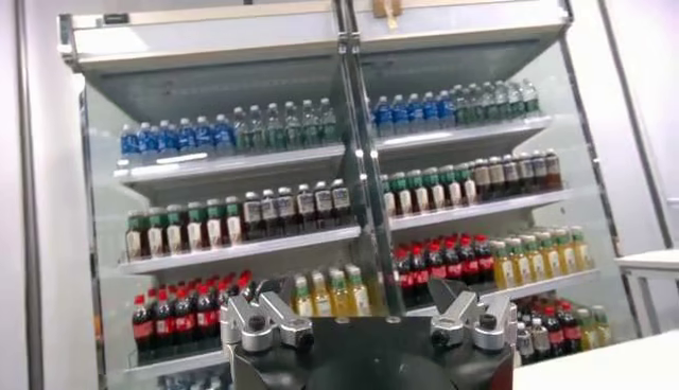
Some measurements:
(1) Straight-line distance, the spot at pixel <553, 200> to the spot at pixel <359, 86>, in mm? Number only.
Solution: 996
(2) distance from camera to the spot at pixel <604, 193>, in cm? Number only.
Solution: 142.9
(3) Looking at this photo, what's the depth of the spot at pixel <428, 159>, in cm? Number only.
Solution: 171.7
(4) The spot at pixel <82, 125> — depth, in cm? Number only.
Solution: 122.7
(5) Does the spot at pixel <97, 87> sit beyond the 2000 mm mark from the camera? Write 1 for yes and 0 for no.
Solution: 0
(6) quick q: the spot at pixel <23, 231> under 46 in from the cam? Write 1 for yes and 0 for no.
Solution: 0
